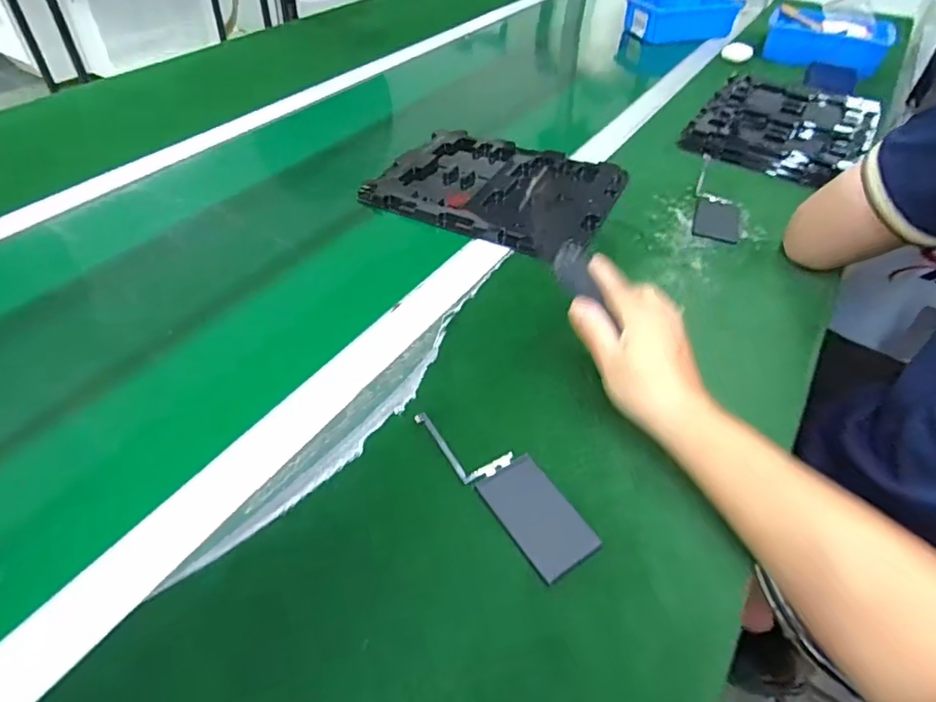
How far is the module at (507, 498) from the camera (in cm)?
39.6
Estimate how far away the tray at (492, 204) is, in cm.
69.2
